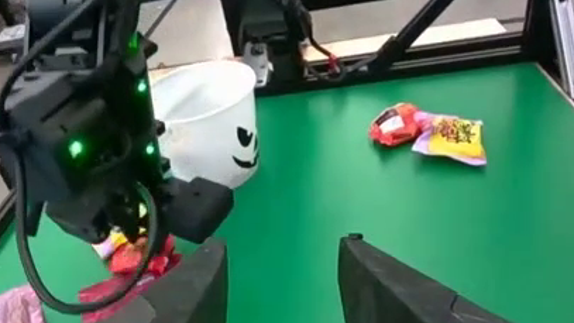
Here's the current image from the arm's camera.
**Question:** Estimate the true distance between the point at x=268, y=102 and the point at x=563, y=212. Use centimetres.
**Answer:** Just about 41.4 cm.

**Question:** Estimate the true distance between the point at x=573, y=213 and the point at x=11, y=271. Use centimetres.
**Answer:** Just about 58.8 cm.

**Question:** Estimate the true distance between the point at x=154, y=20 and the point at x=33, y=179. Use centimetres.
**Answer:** Just about 363.6 cm.

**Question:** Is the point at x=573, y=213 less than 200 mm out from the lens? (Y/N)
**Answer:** N.

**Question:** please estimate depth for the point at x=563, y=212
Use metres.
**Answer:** 0.452 m.

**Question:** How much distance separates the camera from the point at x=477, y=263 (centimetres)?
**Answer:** About 41.7 cm from the camera.

